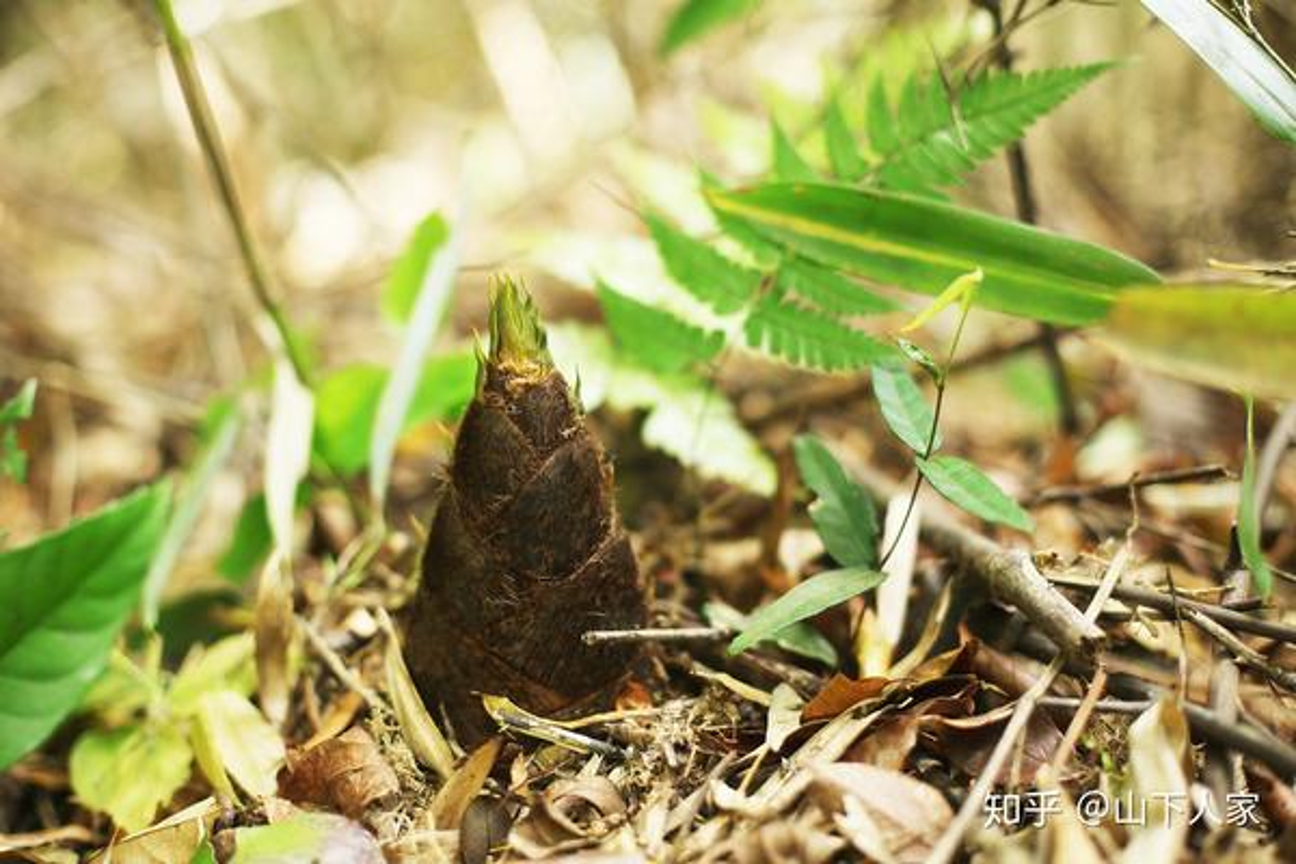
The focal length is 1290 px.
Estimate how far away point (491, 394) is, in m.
0.37
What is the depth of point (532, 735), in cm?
39.4
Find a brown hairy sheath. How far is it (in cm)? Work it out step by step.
Position in the image: (523, 547)
Opposite edges: (489, 733), (528, 297)
Size in the image = sqrt((528 - 489)^2 + (733 - 297)^2) = 438 px
True size ≈ 13.3 cm
Distance from the camera = focal length * true size / size in the image = 1290 * 13.3 / 438 = 39.2 cm
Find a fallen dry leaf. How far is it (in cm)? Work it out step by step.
Position in the image: (340, 774)
Opposite edges: (279, 778), (394, 772)
Size in the image = sqrt((394 - 279)^2 + (778 - 772)^2) = 115 px
True size ≈ 3.6 cm
Distance from the camera = focal length * true size / size in the image = 1290 * 3.6 / 115 = 40.4 cm
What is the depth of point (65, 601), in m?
0.41
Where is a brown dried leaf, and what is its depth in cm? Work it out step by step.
Position in the image: (275, 640)
Opposite edges: (275, 556), (275, 726)
Size in the image = 726 - 556 = 170 px
True size ≈ 6.0 cm
Distance from the camera = focal length * true size / size in the image = 1290 * 6.0 / 170 = 45.5 cm
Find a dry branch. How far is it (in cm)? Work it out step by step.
Position in the image: (1001, 573)
Opposite edges: (860, 469), (1098, 646)
Size in the image = sqrt((1098 - 860)^2 + (646 - 469)^2) = 297 px
True size ≈ 9.0 cm
Distance from the camera = focal length * true size / size in the image = 1290 * 9.0 / 297 = 39.1 cm
